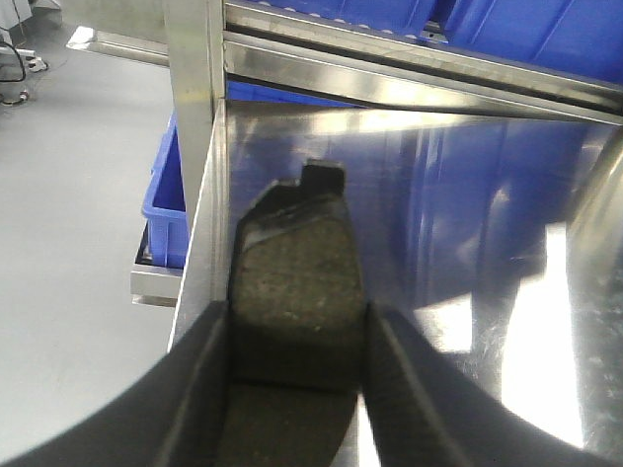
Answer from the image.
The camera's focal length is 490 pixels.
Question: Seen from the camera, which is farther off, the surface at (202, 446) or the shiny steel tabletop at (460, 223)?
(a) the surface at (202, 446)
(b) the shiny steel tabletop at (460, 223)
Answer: (b) the shiny steel tabletop at (460, 223)

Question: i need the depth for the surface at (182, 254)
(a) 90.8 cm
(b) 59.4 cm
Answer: (a) 90.8 cm

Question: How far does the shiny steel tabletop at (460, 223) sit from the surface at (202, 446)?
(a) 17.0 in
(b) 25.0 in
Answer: (a) 17.0 in

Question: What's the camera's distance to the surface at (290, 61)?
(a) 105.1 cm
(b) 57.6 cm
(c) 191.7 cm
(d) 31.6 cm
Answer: (b) 57.6 cm

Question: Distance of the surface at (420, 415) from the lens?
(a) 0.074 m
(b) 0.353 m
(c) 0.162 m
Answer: (a) 0.074 m

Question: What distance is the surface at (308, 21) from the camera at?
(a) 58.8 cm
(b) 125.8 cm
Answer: (a) 58.8 cm

